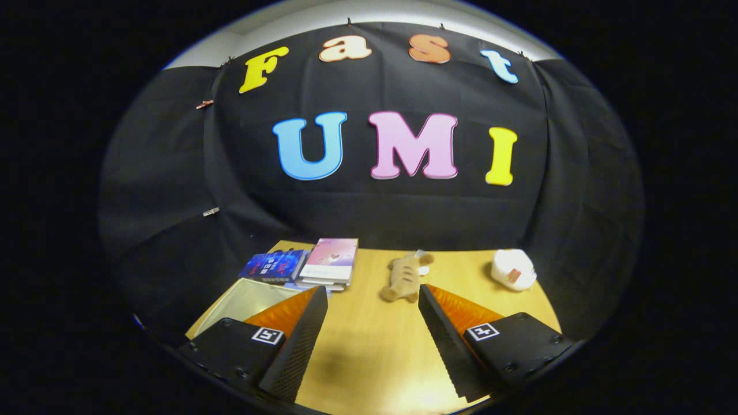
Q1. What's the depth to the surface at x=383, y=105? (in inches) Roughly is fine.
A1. 25 in

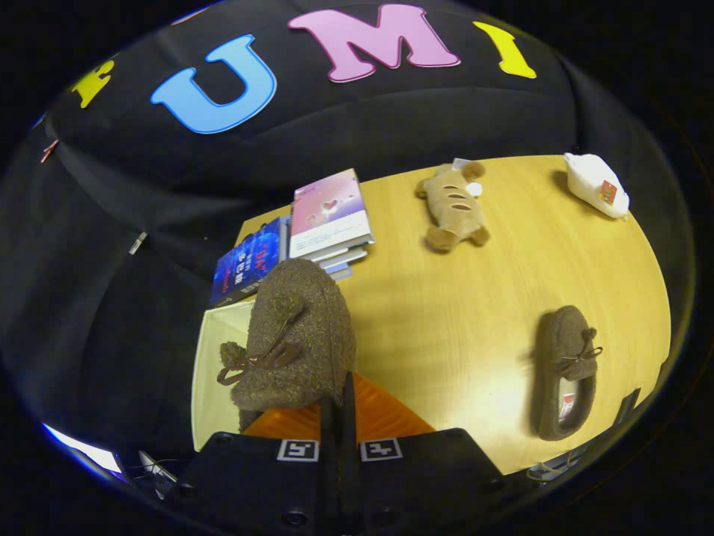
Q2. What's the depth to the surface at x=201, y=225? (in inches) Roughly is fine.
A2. 33 in

